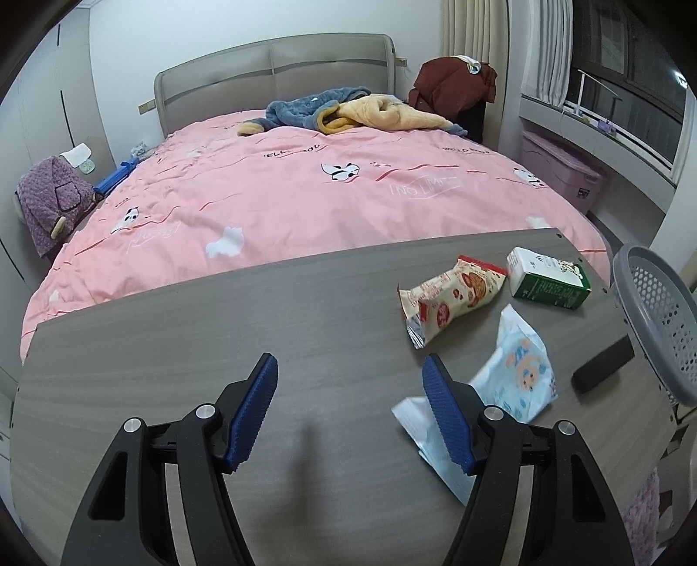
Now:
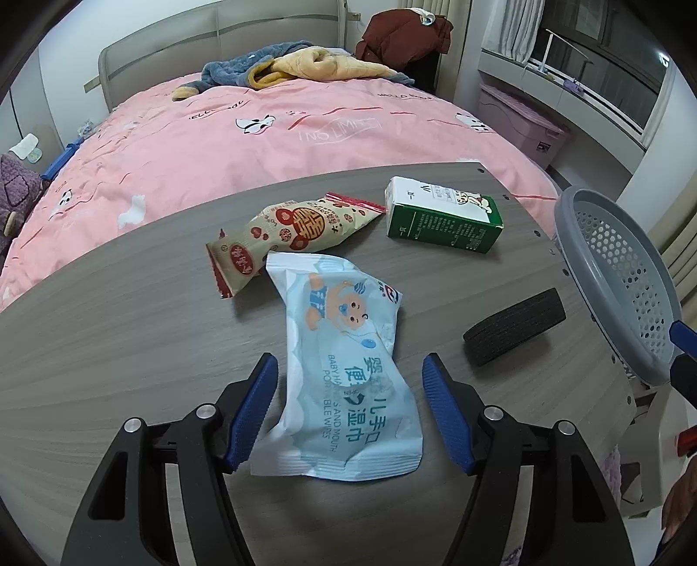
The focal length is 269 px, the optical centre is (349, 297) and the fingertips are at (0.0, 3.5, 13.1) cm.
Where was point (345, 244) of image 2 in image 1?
[490, 303]
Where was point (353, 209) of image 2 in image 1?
[492, 273]
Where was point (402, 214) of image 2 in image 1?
[529, 281]
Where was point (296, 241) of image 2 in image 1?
[474, 301]
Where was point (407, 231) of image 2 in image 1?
[528, 293]
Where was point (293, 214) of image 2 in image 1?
[470, 279]
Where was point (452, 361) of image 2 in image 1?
[565, 393]
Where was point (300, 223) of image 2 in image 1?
[475, 286]
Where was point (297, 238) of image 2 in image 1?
[475, 298]
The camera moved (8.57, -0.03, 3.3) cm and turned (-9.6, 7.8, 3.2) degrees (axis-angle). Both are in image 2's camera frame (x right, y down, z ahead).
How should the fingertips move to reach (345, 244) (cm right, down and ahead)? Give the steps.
Same point in image 1: (490, 303)
Lens distortion: too large to triangulate
Depth by eye: about 17.7 cm
Right of the camera = (x - centre x) * depth / focal length = (345 - 349) * 17.7 / 269 = -0.3 cm
Down from the camera = (y - centre y) * depth / focal length = (244 - 297) * 17.7 / 269 = -3.5 cm
Offset = (right, down, depth) - fingertips = (-0.3, -3.5, 17.7) - (0.0, 3.5, 13.1) = (-0.3, -7.0, 4.6) cm
Would closing now pinch that exact spot? no
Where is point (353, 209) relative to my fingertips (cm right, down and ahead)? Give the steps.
Same point in image 1: (492, 273)
Lens distortion: too large to triangulate
Depth by eye: about 17.3 cm
Right of the camera: about 0.3 cm
Down from the camera: about -5.9 cm
Offset = (right, down, depth) - fingertips = (0.3, -5.9, 17.3) - (0.0, 3.5, 13.1) = (0.3, -9.4, 4.2) cm
Would closing now pinch that exact spot? no
